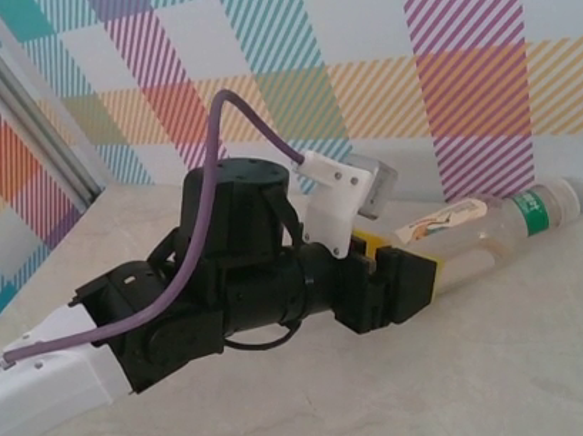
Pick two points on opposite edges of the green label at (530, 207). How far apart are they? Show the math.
Physical span ~ 3.7 cm
Edges: (524, 193), (541, 230)
Apparent span = sqrt((541 - 524)**2 + (230 - 193)**2) = 41 px
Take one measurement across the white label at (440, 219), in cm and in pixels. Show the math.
Physical span ~ 7.9 cm
Edges: (396, 236), (484, 203)
Apparent span = sqrt((484 - 396)**2 + (236 - 203)**2) = 94 px
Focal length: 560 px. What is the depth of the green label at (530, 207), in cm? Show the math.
Depth = focal length * physical span / apparent span = 560 * 3.7 / 41 = 50.5 cm
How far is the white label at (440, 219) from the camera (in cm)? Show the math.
Depth = focal length * physical span / apparent span = 560 * 7.9 / 94 = 47.1 cm
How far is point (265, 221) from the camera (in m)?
0.367
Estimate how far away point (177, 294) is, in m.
0.337
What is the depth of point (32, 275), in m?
0.917
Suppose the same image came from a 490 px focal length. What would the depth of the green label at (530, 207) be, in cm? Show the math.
Depth = focal length * physical span / apparent span = 490 * 3.7 / 41 = 44.2 cm
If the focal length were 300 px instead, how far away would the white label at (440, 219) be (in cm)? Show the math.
Depth = focal length * physical span / apparent span = 300 * 7.9 / 94 = 25.2 cm
